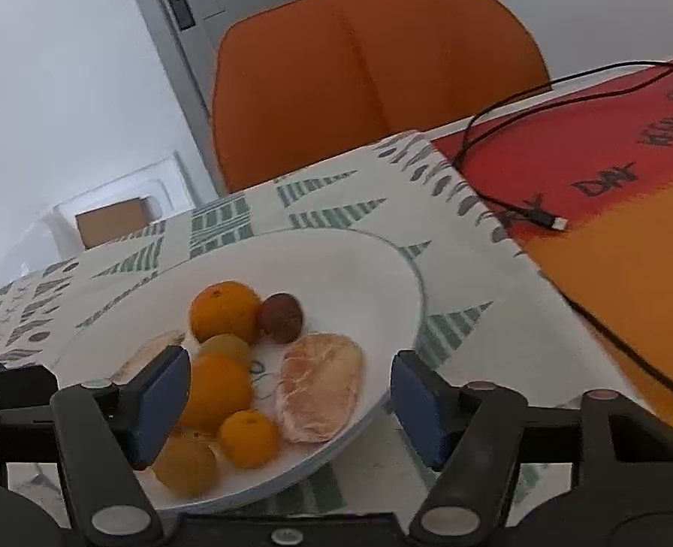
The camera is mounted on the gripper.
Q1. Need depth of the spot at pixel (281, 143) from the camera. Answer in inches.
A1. 29.0 in

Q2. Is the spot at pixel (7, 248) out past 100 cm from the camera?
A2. yes

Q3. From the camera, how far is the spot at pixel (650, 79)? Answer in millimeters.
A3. 451 mm

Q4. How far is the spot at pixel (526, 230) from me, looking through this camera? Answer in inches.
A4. 13.4 in

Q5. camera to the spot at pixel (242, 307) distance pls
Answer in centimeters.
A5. 29.9 cm

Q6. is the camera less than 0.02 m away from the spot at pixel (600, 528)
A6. no

